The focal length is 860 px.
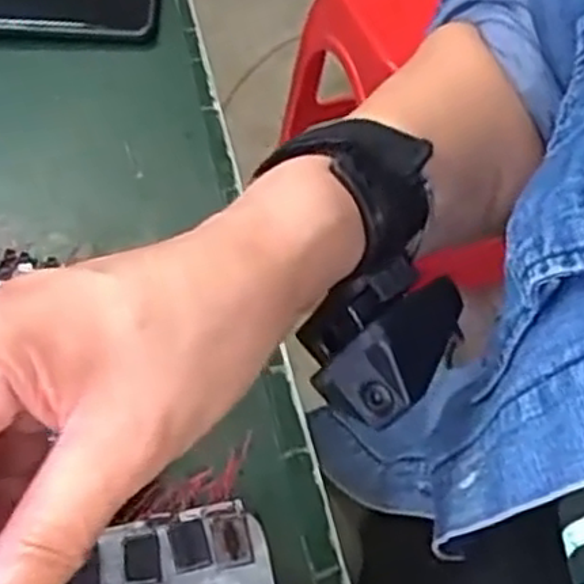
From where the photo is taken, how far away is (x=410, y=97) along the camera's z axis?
323 millimetres

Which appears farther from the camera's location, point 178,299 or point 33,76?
point 33,76

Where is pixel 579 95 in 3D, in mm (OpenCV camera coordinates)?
(92, -63, 276)

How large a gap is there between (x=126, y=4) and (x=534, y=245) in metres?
0.366

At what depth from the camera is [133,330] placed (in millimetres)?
214

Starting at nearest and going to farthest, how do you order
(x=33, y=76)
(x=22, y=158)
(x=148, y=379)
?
(x=148, y=379) < (x=22, y=158) < (x=33, y=76)

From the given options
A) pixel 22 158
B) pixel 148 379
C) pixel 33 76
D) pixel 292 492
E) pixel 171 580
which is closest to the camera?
pixel 148 379

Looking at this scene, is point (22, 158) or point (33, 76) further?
point (33, 76)

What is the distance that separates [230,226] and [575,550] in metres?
0.125

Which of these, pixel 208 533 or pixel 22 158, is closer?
pixel 208 533

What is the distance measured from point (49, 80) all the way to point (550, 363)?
14.13 inches

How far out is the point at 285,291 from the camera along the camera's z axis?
23.4cm

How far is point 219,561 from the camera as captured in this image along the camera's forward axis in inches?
11.53

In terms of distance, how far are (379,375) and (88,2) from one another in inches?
13.62

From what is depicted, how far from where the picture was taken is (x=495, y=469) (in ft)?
0.841

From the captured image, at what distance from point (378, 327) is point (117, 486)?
97 millimetres

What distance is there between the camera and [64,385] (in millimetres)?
213

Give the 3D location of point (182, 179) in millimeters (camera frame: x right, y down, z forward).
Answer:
(-58, -59, 444)

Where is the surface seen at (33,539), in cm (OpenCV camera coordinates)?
(-6.3, 6.0, 21.0)

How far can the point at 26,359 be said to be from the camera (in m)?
0.207

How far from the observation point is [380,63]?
1175 mm

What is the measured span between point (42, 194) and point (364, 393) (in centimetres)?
22.6

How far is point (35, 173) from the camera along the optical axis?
0.429 metres
